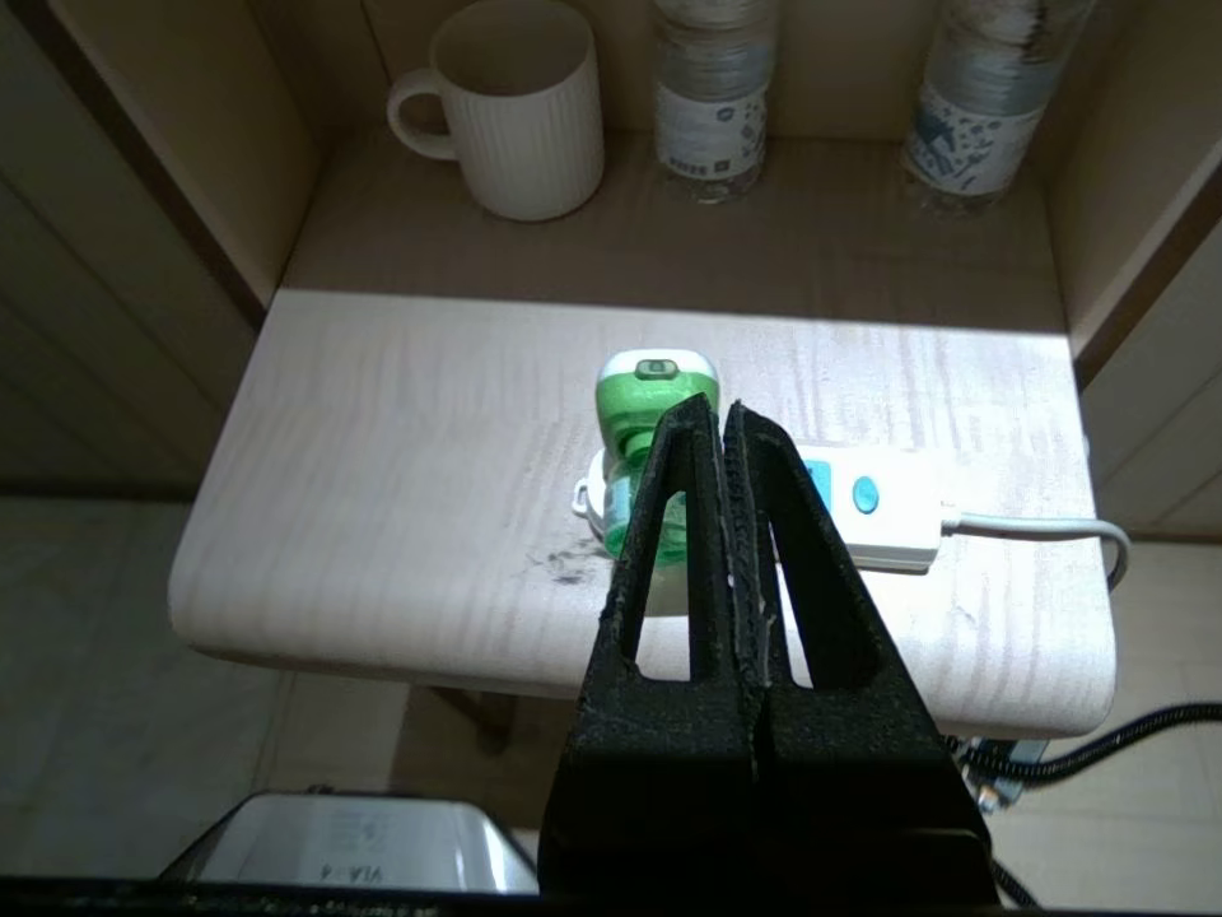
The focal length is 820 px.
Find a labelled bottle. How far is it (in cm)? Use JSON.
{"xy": [1004, 40], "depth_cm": 42.7}
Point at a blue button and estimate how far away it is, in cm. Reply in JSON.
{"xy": [863, 492], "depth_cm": 40.9}
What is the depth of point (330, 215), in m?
0.55
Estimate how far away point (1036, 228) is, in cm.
53.0
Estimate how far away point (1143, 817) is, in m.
1.14
